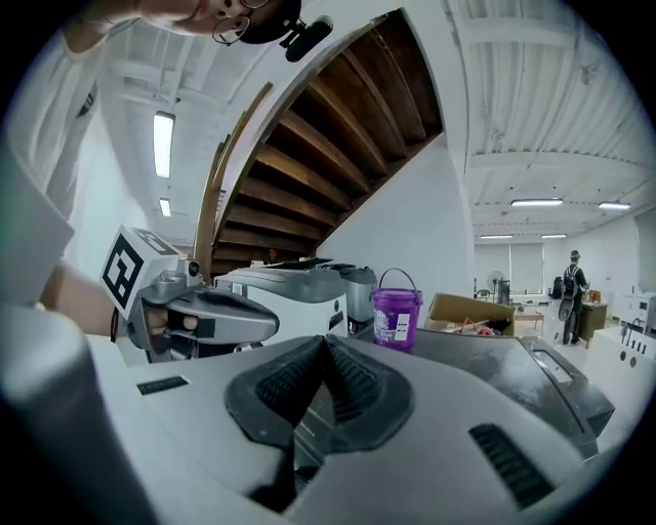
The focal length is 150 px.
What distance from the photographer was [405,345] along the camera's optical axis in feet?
1.367

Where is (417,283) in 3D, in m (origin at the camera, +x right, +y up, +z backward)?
(0.831, -0.218, -1.341)

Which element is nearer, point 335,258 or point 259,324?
point 259,324

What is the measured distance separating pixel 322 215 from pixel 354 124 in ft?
3.087

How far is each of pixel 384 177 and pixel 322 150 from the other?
826 mm

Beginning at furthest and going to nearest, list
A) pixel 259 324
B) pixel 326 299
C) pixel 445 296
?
pixel 445 296 > pixel 326 299 > pixel 259 324

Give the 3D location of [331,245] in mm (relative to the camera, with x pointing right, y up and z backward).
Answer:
(23, 186, -1921)

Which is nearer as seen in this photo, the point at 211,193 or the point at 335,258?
the point at 211,193

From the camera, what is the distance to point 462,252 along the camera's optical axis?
1.123 metres

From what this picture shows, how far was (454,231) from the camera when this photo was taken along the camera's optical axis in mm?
1160

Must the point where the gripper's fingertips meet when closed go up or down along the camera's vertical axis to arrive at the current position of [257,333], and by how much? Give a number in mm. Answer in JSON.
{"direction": "down", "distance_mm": 20}

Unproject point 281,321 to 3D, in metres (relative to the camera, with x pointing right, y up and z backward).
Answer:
(-0.173, -0.218, -0.519)

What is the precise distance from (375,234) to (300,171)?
95.8 centimetres

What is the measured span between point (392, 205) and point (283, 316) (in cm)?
147.1

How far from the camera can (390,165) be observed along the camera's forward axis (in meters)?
1.447

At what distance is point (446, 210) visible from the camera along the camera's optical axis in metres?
1.194

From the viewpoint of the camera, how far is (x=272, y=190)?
1172 millimetres

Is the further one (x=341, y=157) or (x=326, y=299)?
(x=341, y=157)

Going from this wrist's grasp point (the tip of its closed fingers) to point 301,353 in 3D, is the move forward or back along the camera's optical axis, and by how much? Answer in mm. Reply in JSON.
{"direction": "back", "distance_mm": 25}

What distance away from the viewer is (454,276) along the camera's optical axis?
1.159 meters

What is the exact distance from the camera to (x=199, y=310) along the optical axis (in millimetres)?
114

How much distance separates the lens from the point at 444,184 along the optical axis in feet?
3.902

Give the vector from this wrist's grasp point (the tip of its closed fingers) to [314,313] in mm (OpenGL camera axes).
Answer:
(-51, -145, -453)

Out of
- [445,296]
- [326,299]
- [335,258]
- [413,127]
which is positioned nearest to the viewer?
[326,299]

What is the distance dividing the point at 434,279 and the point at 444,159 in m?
1.196

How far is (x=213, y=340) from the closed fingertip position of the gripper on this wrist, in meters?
0.107

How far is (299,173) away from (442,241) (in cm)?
136.3
